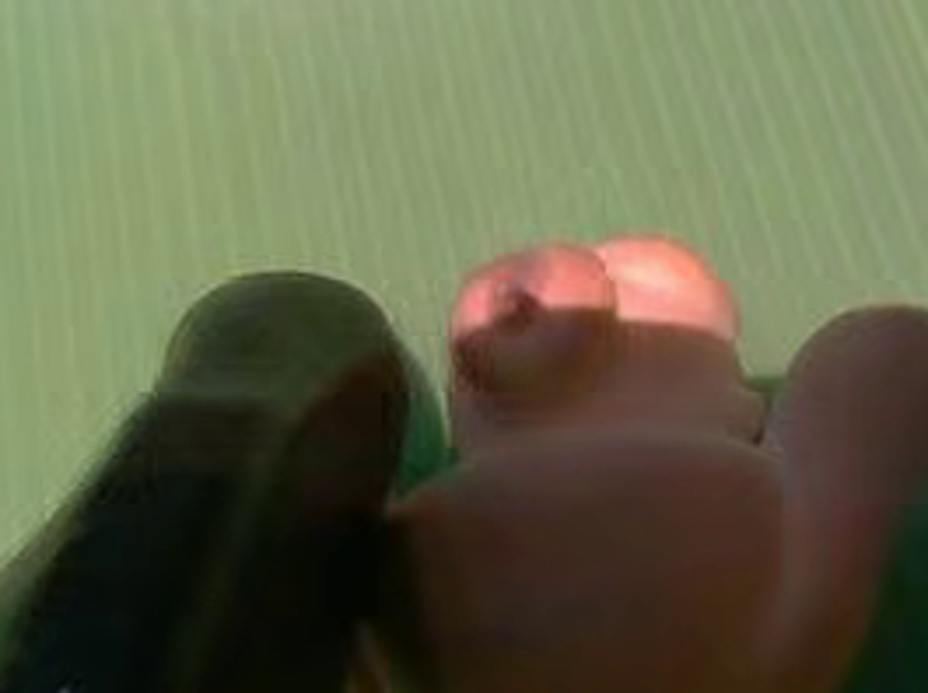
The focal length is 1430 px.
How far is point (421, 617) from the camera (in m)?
0.090
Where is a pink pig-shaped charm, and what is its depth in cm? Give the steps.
Position in the image: (632, 582)
Edge pixels: (414, 493), (864, 637)
Apparent size = sqrt((864 - 414)^2 + (637 - 493)^2) = 472 px
True size ≈ 3.1 cm
Depth = focal length * true size / apparent size = 1430 * 3.1 / 472 = 9.4 cm
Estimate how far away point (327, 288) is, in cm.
10.8
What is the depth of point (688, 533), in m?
0.091
